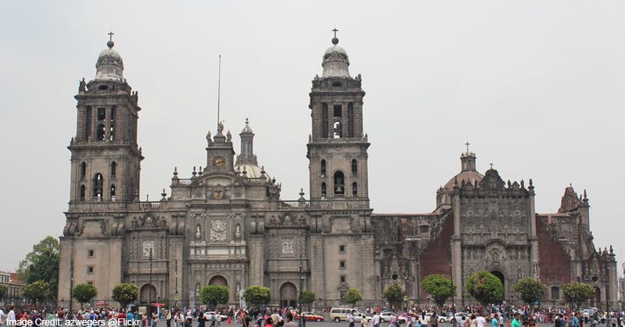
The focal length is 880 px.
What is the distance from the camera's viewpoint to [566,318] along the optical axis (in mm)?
52938

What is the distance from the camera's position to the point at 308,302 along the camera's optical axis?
3105 inches

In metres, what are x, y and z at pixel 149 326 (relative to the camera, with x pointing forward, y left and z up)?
(54.81, 10.19, -10.19)

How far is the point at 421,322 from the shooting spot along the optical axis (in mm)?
40594

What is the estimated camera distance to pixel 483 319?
35.1 metres

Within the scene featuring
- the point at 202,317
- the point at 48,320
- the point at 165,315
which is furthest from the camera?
the point at 165,315

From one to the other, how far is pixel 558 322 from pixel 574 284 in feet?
143

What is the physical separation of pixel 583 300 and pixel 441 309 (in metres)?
12.7

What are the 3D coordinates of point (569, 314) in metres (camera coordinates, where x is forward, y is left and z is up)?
(59.53, -17.43, -10.27)

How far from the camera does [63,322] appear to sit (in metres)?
53.5

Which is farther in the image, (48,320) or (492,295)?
(492,295)

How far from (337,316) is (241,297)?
10654 millimetres

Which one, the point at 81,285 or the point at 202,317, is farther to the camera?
the point at 81,285

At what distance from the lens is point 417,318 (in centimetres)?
4625

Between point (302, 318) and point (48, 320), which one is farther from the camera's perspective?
point (48, 320)

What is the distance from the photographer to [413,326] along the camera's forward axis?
4916 cm

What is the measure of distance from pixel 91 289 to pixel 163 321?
515 inches

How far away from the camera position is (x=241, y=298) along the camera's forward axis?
2926 inches

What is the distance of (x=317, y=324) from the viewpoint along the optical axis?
60812 mm

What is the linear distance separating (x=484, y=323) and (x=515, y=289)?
43.2m

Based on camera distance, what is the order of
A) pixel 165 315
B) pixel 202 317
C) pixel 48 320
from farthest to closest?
pixel 165 315
pixel 48 320
pixel 202 317

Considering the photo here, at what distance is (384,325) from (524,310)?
12904 mm

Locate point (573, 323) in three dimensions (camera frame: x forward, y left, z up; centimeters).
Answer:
(4316, -1283, -787)
